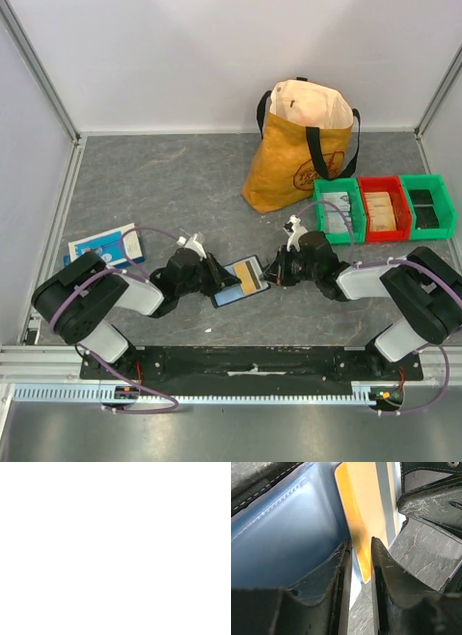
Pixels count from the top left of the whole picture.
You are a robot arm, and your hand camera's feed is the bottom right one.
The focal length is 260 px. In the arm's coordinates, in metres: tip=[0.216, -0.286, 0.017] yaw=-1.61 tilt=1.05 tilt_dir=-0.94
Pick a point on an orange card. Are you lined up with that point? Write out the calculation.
Orange card: pixel (359, 499)
Where the gripper would land, going straight down: (354, 544)
Offset right in the image ~ 0.003 m
Offset up in the image ~ 0.027 m
Image right, in the arm's axes = (cos(yaw), sin(yaw)) = (cos(-1.61), sin(-1.61)) = (-0.039, -0.999)
Image up, in the arm's axes = (-sin(yaw), cos(yaw)) = (0.999, -0.039)
Move = offset right * image right + offset up * image up = 0.003 * (-0.039, -0.999) + 0.027 * (0.999, -0.039) = (0.027, -0.004) m
Goal = tip + move = (0.216, -0.286) + (0.027, -0.004) = (0.243, -0.290) m
Length of the move = sqrt(0.027**2 + (-0.004)**2) = 0.027 m
Lined up (within 0.02 m)? 0.027 >= 0.02, so no
